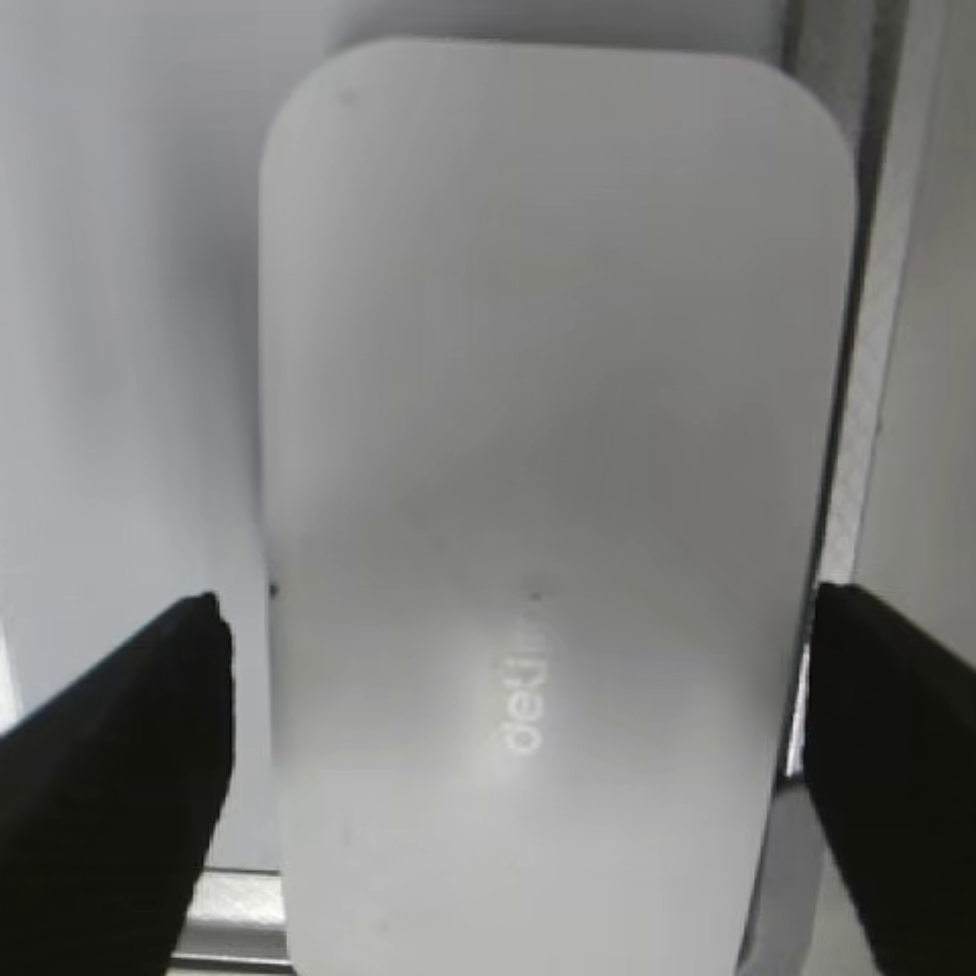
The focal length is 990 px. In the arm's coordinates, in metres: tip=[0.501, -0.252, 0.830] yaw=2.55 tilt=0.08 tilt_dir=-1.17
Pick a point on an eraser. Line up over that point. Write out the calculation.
Eraser: pixel (550, 468)
Spot straight below the gripper: (513, 660)
Error right in the picture: about 0.004 m
Error up in the picture: about 0.025 m
Picture right, in the arm's axes = (cos(yaw), sin(yaw)) = (cos(2.55), sin(2.55)) = (-0.830, 0.558)
Picture up, in the arm's axes = (-sin(yaw), cos(yaw)) = (-0.558, -0.830)
Move = error right * picture right + error up * picture up = 0.004 * (-0.830, 0.558) + 0.025 * (-0.558, -0.830) = (-0.017, -0.019) m
Target = tip + move = (0.501, -0.252) + (-0.017, -0.019) = (0.484, -0.271) m
Length of the move = sqrt((-0.017)^2 + (-0.019)^2) = 0.025 m
Lined up already (within 0.02 m)? 0.025 >= 0.02, so no
